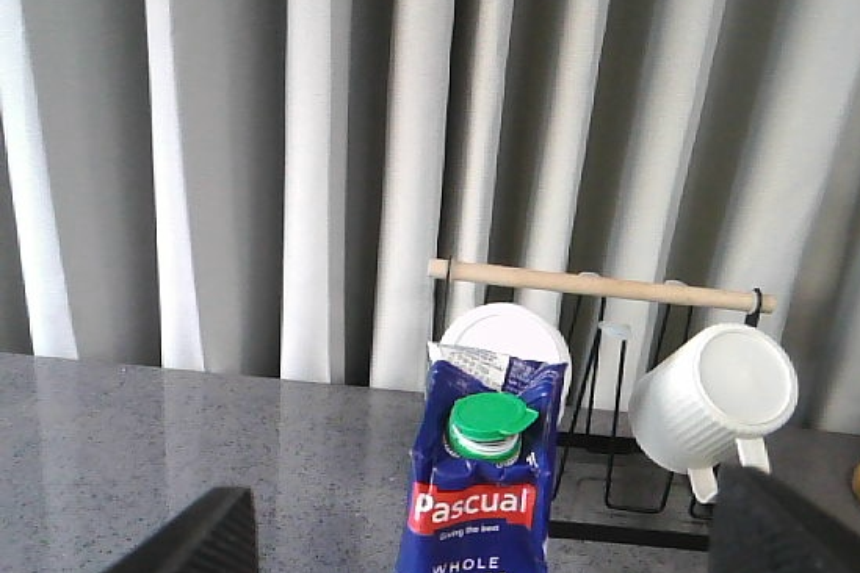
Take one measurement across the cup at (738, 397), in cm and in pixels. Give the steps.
Physical size ≈ 11.3 cm
Edge pixels: (657, 461), (788, 359)
Size in pixels = √((788 − 657)² + (461 − 359)²) = 166 px
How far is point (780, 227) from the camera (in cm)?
67.3
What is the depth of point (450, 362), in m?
0.327
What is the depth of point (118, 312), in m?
0.707
